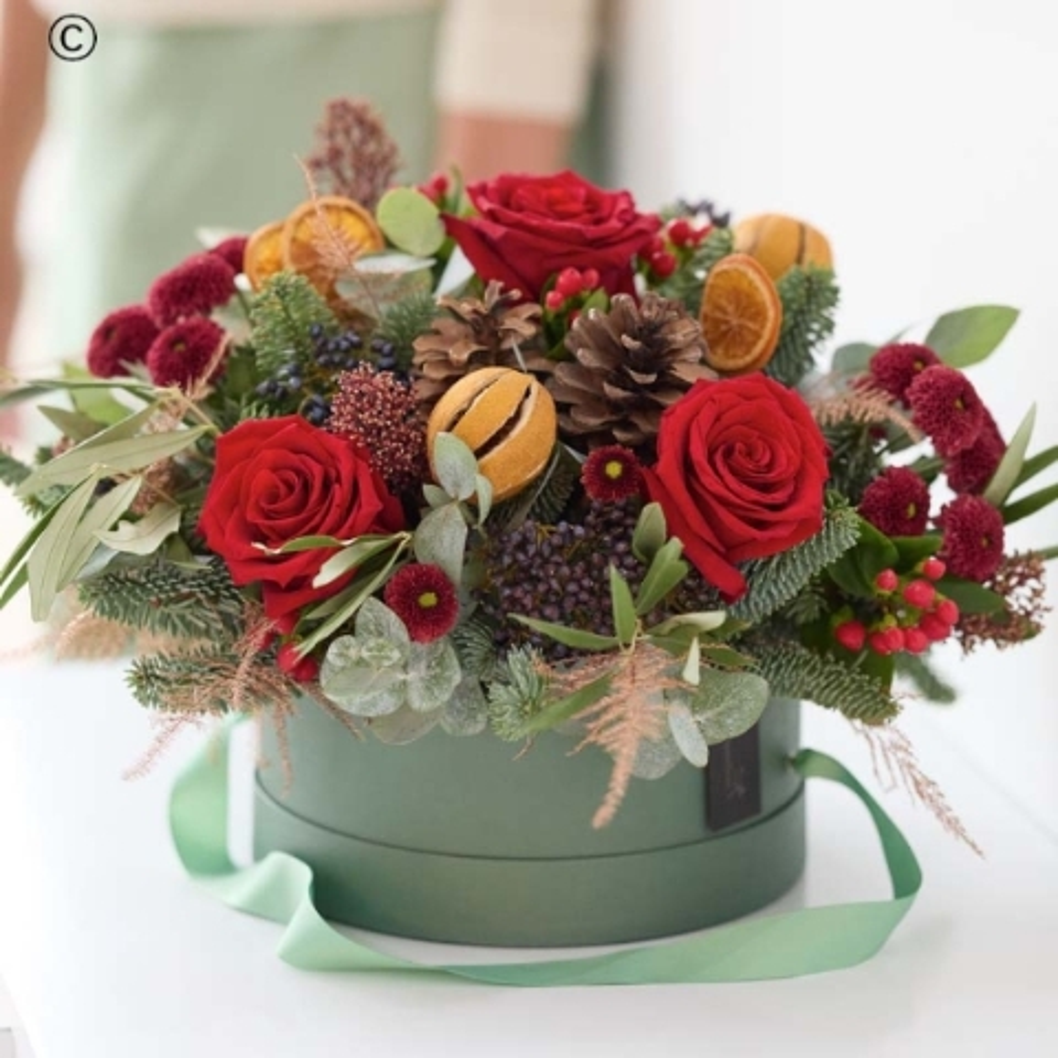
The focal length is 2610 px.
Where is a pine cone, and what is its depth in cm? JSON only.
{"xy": [627, 369], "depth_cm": 91.4}
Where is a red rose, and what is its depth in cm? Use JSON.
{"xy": [739, 474], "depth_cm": 87.4}
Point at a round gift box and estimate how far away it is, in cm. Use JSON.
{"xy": [523, 836], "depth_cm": 95.1}
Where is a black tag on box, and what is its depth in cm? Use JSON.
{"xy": [732, 781], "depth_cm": 97.2}
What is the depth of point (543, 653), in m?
0.895
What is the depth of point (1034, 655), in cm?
110.7
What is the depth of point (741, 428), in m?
0.879
